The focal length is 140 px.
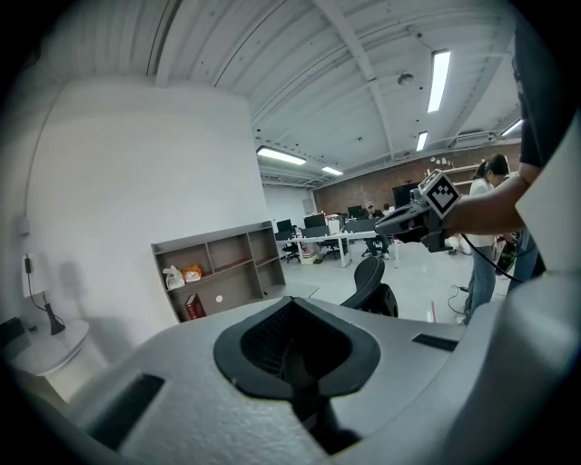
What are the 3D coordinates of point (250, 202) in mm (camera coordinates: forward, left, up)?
(1188, 361, 243)

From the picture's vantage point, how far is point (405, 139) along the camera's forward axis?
106.58 inches

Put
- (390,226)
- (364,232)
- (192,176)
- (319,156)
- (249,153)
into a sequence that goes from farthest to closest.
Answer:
(319,156)
(364,232)
(249,153)
(192,176)
(390,226)

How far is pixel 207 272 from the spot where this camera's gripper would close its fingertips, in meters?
0.93

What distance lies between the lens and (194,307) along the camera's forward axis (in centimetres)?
65.7

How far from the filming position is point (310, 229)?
3.41m

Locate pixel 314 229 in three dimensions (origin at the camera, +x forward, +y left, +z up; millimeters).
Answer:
(3322, -587, -2)

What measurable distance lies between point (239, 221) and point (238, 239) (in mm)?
150

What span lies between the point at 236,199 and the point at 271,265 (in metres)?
0.68

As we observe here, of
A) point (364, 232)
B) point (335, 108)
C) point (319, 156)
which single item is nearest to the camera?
point (335, 108)

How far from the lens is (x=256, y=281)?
1.06 meters

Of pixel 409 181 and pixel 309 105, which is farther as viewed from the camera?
pixel 409 181

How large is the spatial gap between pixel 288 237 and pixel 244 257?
9.479 ft

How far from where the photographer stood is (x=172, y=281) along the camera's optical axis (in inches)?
23.16

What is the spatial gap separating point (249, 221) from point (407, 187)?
16.988 ft

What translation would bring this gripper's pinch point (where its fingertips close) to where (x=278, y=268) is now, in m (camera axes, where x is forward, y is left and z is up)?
(1.129, 0.121, -0.309)

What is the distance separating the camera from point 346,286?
2.22 m

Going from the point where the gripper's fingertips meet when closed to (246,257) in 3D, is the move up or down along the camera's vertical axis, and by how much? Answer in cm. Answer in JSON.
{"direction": "down", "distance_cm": 17.9}

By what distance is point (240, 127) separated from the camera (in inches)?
45.91

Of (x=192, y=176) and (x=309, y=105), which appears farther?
(x=309, y=105)

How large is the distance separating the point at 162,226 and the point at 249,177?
0.82 metres

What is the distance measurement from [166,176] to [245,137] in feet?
2.81

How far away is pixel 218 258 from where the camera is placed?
93.6 cm

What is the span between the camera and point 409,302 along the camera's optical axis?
1312 millimetres

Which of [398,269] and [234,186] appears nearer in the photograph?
[234,186]

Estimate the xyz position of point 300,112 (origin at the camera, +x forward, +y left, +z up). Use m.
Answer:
(1.733, -0.146, 1.800)

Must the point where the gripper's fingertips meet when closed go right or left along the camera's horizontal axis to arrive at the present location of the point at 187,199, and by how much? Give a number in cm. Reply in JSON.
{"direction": "left", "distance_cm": 71.8}
